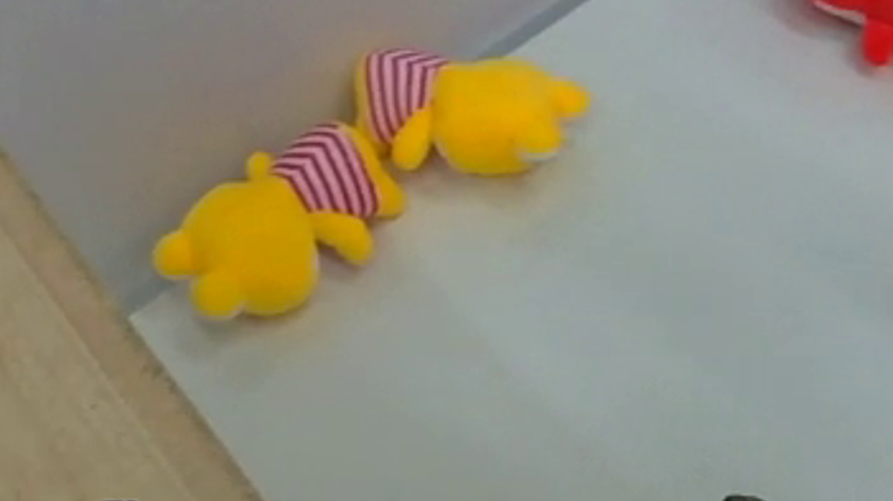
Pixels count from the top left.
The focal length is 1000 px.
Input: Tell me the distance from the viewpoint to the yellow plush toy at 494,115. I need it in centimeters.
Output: 79.1 centimeters
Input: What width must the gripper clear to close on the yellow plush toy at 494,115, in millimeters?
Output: 92 millimeters
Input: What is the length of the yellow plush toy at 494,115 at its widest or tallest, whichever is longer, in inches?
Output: 6.9 inches
